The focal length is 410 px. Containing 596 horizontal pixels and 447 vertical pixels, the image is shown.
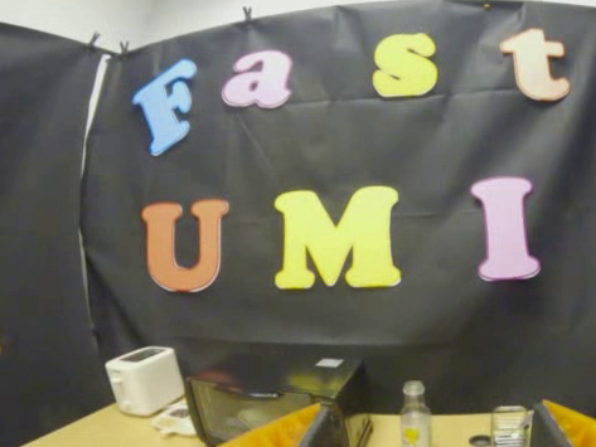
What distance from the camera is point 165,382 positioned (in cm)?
101.0

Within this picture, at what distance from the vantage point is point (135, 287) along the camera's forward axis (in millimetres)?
1247

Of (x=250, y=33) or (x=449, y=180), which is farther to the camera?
(x=250, y=33)

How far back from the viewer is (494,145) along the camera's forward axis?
1010 mm

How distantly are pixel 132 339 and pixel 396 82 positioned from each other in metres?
1.295

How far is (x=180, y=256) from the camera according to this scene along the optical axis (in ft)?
4.041

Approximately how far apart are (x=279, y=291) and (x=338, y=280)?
6.96 inches

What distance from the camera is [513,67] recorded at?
40.61 inches

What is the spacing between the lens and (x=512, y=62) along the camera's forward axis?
1.035 metres

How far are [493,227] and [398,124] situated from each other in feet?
1.459

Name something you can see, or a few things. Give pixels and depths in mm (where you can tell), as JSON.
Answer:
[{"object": "glass cup", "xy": [509, 433]}, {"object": "oven", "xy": [271, 399], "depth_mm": 688}, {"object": "small bottle", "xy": [415, 422], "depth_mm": 647}]

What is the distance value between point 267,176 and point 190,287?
1.459ft

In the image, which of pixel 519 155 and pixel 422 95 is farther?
pixel 422 95

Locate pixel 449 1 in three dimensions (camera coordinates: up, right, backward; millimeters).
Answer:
(911, 452, -1155)

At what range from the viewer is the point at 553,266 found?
2.882 ft

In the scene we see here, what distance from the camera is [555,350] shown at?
2.746ft

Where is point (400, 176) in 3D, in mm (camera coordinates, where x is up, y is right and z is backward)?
(150, 281, -1098)
